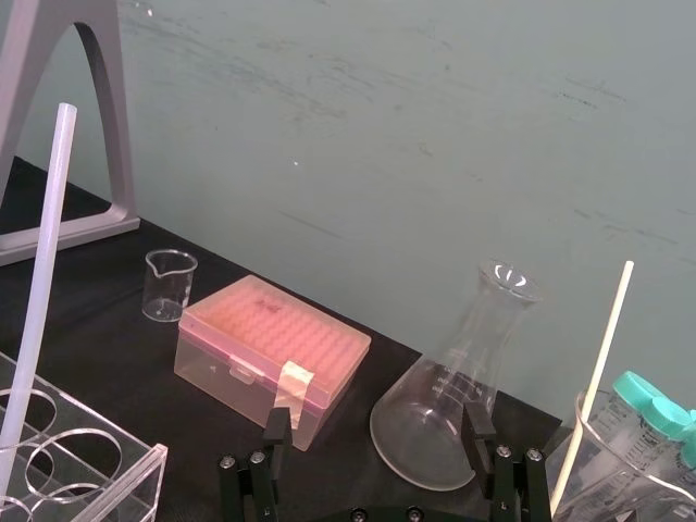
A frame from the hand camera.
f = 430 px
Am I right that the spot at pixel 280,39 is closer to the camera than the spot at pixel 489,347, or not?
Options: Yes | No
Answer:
No
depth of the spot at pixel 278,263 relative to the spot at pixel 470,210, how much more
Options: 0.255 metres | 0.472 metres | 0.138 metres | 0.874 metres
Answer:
0.138 metres
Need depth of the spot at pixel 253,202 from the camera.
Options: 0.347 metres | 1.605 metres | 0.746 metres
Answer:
0.746 metres
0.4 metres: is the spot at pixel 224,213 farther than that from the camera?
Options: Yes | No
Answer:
Yes
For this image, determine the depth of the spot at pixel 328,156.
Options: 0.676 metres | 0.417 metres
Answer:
0.676 metres
